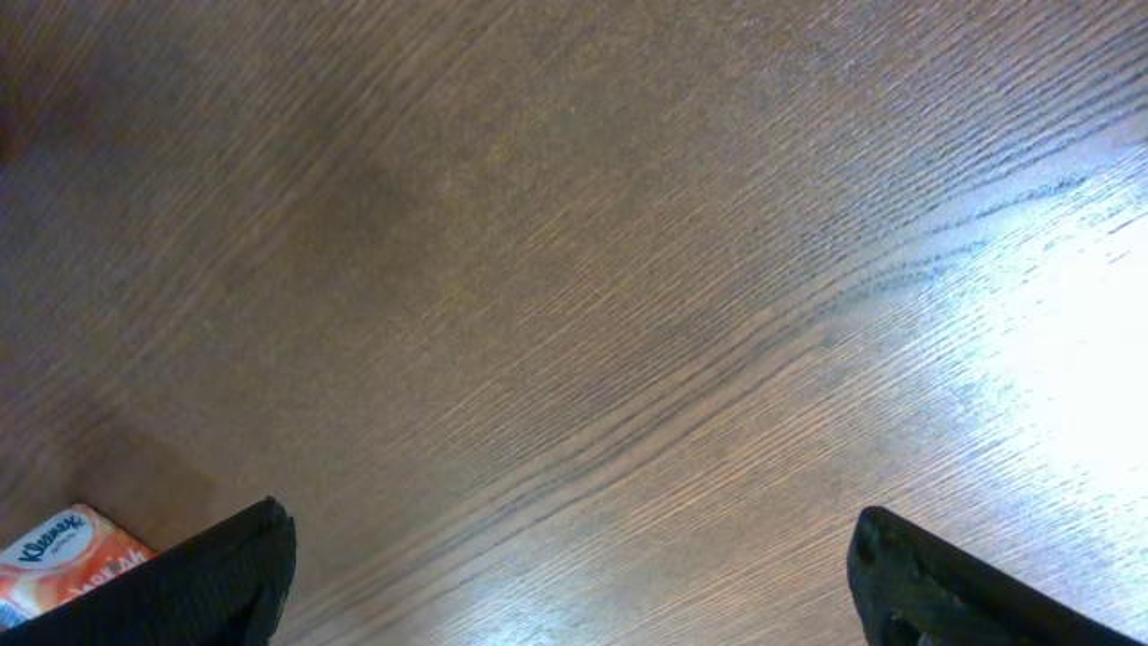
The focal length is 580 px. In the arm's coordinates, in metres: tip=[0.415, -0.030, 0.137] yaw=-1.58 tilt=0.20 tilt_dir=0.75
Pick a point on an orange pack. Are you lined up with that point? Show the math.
Orange pack: at (78, 549)
Spot straight below the gripper: (620, 308)
Gap right in the picture ≈ -0.252 m
Gap up in the picture ≈ -0.122 m
Picture right, in the arm's axes = (cos(yaw), sin(yaw)) = (cos(-1.58), sin(-1.58)) = (-0.009, -1.000)
Picture up, in the arm's axes = (-sin(yaw), cos(yaw)) = (1.000, -0.009)
Move = gap right × picture right + gap up × picture up = -0.252 × (-0.009, -1.000) + (-0.122) × (1.000, -0.009) = (-0.120, 0.253) m
New position = tip + move = (0.415, -0.030) + (-0.120, 0.253) = (0.295, 0.223) m
Length of the move = √((-0.120)² + 0.253²) = 0.280 m
Lined up (within 0.02 m)? 0.280 ≥ 0.02, so no
